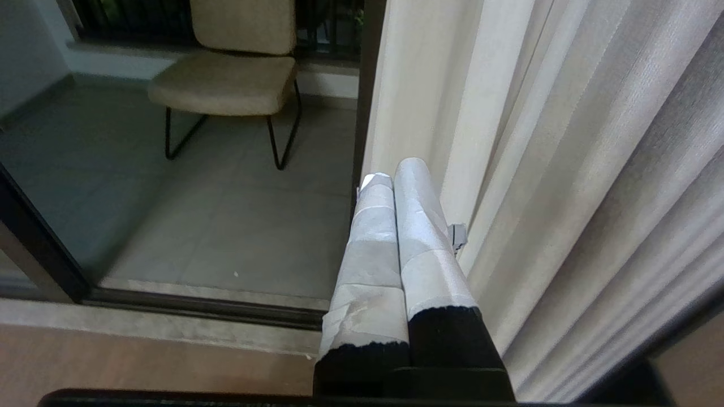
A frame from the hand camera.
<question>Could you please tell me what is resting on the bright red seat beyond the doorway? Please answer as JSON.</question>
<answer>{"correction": "The seat is beige, not bright red", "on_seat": "nothing visible"}</answer>
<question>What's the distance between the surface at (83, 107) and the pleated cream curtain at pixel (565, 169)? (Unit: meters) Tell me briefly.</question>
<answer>About 2.52 m apart.</answer>
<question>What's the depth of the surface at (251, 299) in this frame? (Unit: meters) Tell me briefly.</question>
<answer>1.32 m.</answer>
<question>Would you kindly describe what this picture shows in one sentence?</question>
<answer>A gripper with its two fingers wrapped in white material points towards a doorway, with a beige chair on the grey floor beyond it and a pale curtain hanging on the right.</answer>
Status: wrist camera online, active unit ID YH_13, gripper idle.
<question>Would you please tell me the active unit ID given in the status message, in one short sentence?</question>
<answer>The active unit ID is YH_13.</answer>
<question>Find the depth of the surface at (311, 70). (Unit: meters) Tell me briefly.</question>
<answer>Maybe 2.12 m.</answer>
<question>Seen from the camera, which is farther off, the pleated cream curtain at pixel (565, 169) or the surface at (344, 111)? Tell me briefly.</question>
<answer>The surface at (344, 111) sits farther back.</answer>
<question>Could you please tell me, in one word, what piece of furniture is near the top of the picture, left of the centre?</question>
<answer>Chair</answer>
